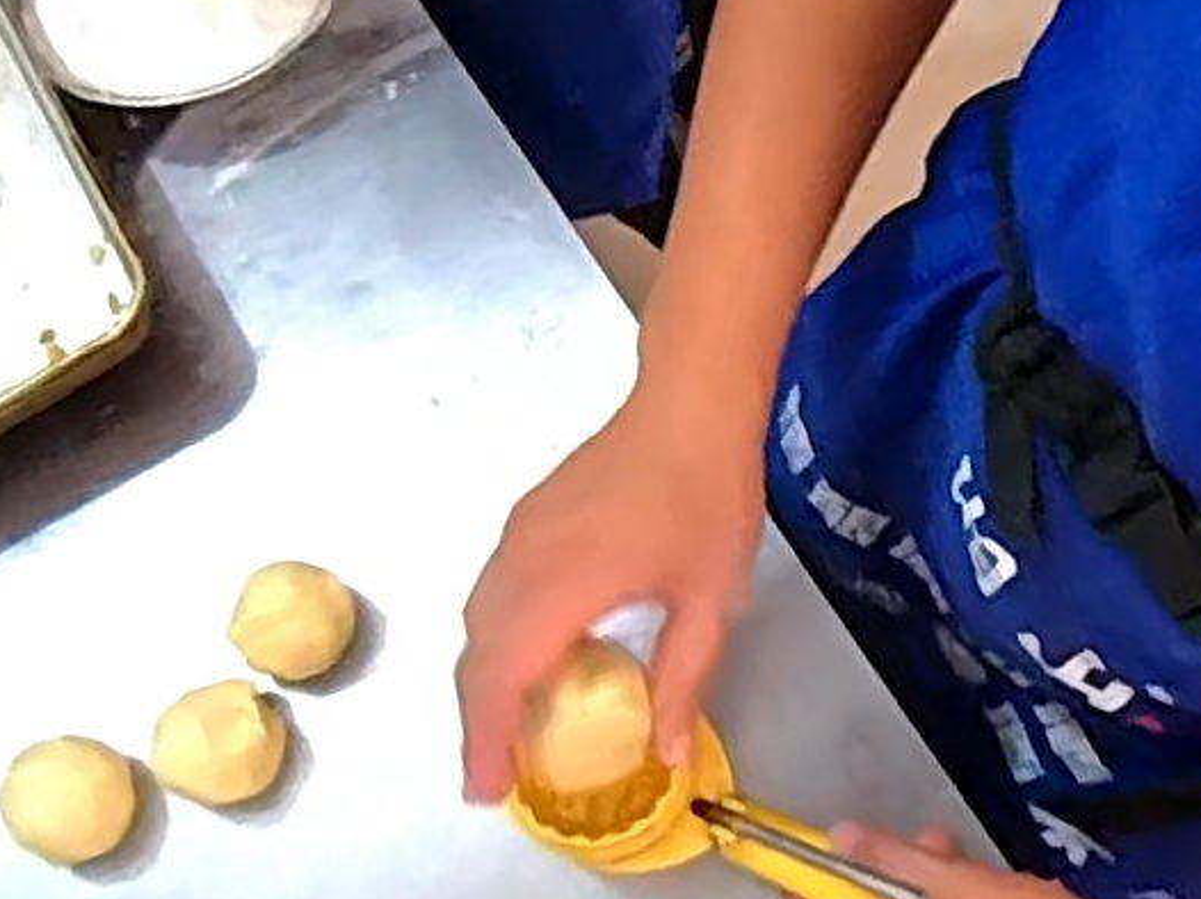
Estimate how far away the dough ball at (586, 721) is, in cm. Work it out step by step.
Endpoints: (586, 642), (586, 801)
Physical size: about 5.6 cm
Size in the image = 801 - 642 = 159 px
Focal length: about 1320 px
Depth = focal length * physical size / size in the image = 1320 * 5.6 / 159 = 46.5 cm
